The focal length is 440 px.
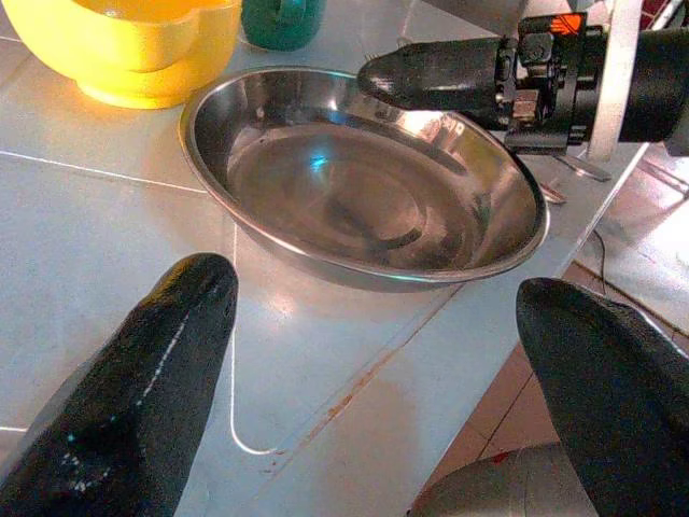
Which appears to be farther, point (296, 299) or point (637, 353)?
point (296, 299)

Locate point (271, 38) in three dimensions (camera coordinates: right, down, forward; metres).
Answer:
(-0.054, -0.157, 0.308)

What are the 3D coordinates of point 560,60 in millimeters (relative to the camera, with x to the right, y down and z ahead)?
(85, -79, 172)

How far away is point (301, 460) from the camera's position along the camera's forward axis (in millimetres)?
122

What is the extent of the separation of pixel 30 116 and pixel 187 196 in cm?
9.1

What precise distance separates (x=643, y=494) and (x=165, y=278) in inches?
3.37

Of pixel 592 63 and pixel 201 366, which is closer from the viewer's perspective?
pixel 201 366

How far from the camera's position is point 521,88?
0.609ft

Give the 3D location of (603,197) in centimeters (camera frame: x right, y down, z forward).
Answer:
(16.8, -4.0, 28.3)

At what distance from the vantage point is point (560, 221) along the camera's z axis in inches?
9.77

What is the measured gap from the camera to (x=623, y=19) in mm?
159

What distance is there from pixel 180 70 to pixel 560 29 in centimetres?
16.6

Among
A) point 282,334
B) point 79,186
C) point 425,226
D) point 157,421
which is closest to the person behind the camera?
point 157,421

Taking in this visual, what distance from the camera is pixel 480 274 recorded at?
0.155 meters

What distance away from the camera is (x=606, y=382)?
0.072 metres

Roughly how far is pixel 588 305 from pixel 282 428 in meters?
0.088

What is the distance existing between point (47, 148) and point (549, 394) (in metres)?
0.218

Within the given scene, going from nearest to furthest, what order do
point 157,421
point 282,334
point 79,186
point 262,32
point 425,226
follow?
point 157,421, point 282,334, point 79,186, point 425,226, point 262,32

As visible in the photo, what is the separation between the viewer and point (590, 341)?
7.7cm

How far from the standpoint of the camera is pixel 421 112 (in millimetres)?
242

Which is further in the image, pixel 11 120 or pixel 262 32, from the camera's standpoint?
pixel 262 32

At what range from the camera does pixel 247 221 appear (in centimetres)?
14.6

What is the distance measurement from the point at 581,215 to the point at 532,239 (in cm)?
10.8
